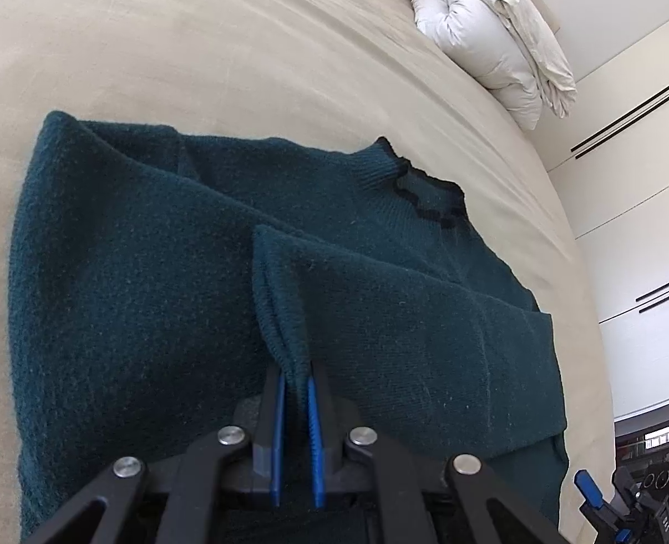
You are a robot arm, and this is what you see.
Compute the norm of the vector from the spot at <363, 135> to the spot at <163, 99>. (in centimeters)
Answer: 16.4 cm.
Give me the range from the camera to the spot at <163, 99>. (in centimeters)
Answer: 15.1 cm.
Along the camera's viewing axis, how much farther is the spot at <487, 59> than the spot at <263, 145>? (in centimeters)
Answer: 72.8 cm.
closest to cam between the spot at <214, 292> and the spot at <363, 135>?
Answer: The spot at <214, 292>.
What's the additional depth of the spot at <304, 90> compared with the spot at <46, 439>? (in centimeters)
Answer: 18.2 cm.
